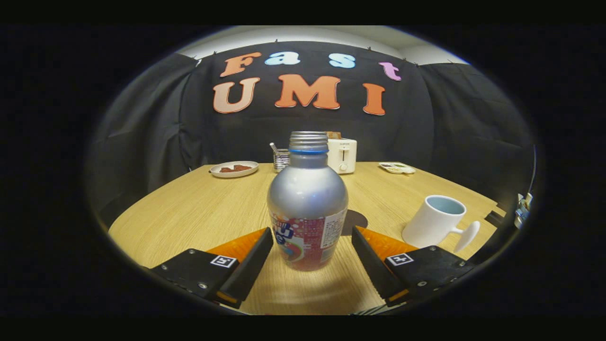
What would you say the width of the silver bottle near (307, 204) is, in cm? roughly 6.1cm
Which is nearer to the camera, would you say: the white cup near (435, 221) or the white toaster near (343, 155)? the white cup
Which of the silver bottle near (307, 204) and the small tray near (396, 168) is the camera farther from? the small tray
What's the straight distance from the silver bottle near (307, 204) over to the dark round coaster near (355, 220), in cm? roughly 18.3cm
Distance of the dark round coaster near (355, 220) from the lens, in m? roughly 0.250m
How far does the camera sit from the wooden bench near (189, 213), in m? roughly 0.255m
